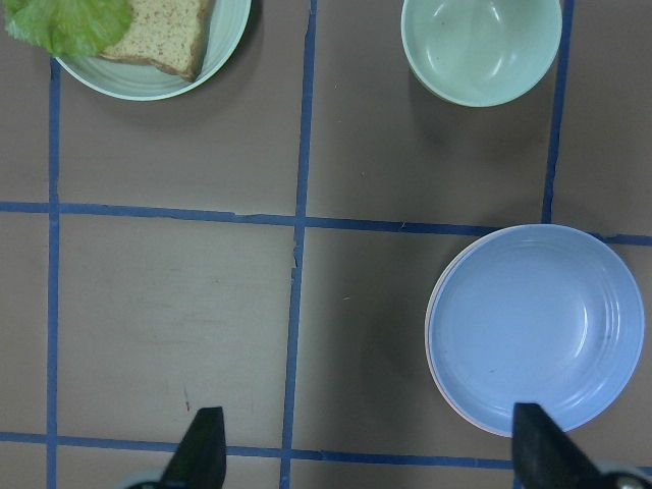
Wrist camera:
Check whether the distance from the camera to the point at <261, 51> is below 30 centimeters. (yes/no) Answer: no
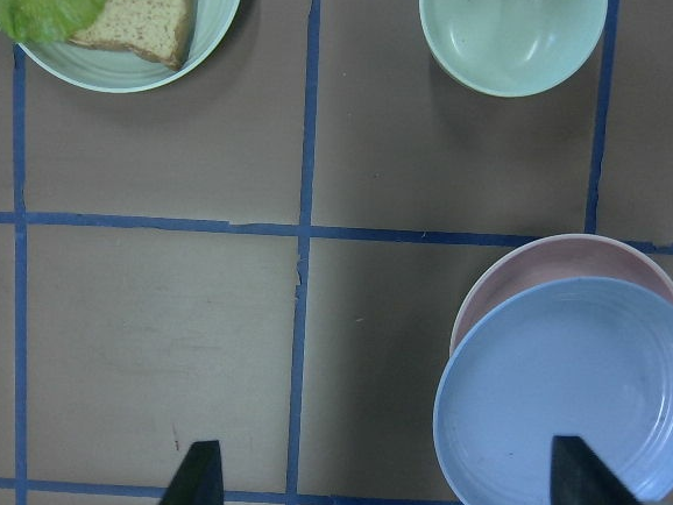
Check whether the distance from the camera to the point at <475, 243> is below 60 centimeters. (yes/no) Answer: yes
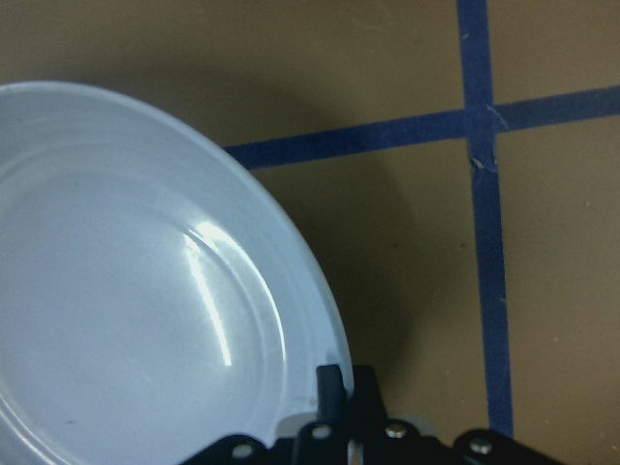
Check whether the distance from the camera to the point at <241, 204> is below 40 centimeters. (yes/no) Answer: yes
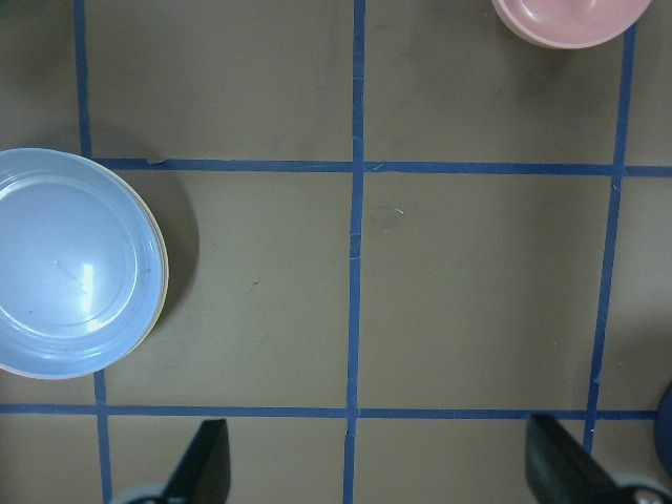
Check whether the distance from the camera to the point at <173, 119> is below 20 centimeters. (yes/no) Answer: no
